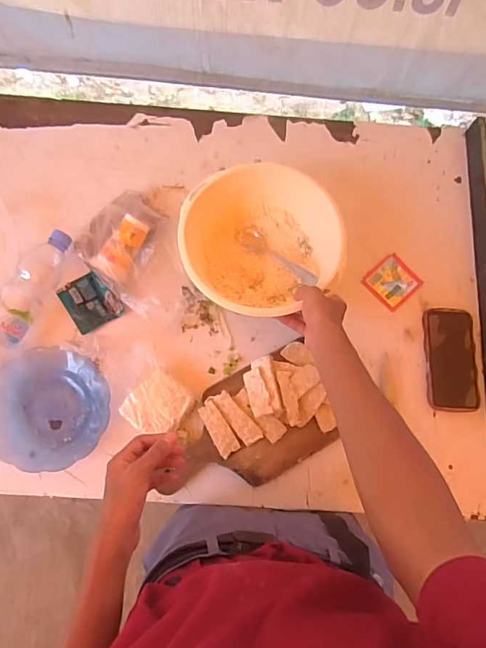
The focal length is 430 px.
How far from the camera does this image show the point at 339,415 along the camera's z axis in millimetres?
463

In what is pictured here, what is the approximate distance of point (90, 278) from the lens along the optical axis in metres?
0.73

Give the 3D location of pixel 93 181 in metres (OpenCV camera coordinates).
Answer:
(-0.267, -0.253, 0.779)

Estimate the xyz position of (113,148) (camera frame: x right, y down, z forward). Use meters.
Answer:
(-0.235, -0.318, 0.797)

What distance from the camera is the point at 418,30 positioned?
0.81 metres

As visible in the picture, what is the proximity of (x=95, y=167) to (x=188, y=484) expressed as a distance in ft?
1.88

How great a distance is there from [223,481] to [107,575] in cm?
26.5

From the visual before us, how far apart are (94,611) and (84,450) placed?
0.961 ft

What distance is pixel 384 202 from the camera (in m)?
0.79

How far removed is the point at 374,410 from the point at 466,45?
30.67 inches

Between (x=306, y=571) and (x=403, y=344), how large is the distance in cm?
43.4

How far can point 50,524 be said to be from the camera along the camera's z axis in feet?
4.42

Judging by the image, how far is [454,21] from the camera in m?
0.79

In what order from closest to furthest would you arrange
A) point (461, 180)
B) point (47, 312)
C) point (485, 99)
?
point (47, 312) → point (461, 180) → point (485, 99)

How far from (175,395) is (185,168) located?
16.73 inches

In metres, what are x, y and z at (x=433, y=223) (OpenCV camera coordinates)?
(0.343, -0.180, 0.788)

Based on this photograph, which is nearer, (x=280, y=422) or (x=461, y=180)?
(x=280, y=422)

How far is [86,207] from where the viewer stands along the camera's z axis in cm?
77.5

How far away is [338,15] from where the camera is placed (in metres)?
0.79

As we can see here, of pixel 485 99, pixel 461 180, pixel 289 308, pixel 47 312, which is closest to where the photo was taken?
pixel 289 308

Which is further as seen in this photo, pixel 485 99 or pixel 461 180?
pixel 485 99

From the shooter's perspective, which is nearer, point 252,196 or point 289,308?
point 289,308

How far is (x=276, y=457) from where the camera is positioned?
647mm
